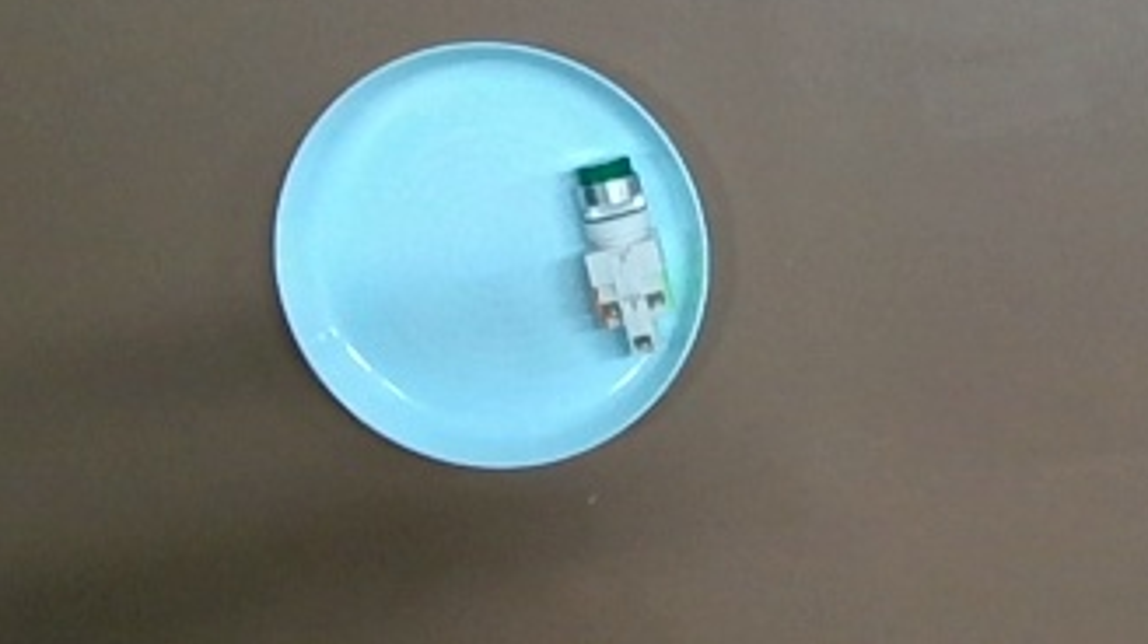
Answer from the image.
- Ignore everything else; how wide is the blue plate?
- 18.4 cm
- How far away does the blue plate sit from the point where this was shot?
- 58.5 cm
